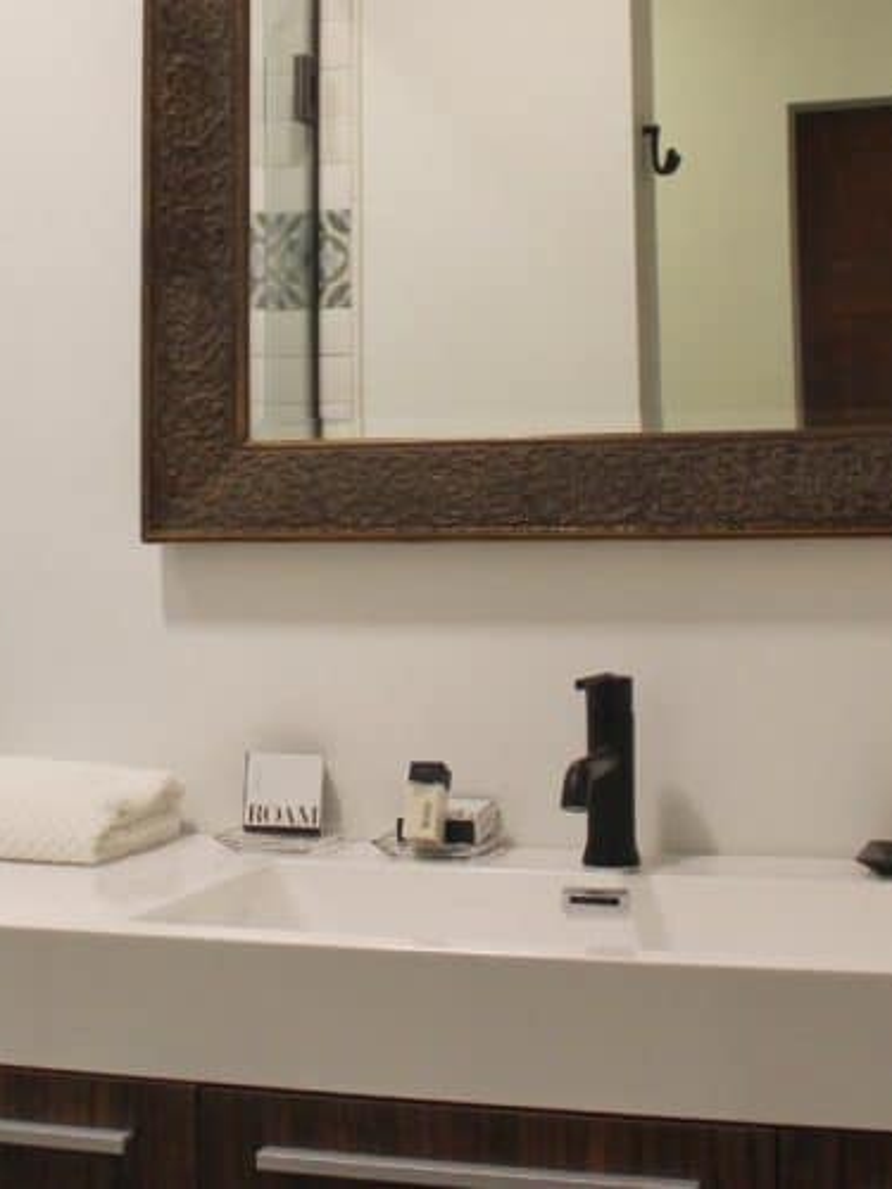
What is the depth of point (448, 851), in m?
1.675
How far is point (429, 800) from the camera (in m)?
1.664
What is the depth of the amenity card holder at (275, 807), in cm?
177.9
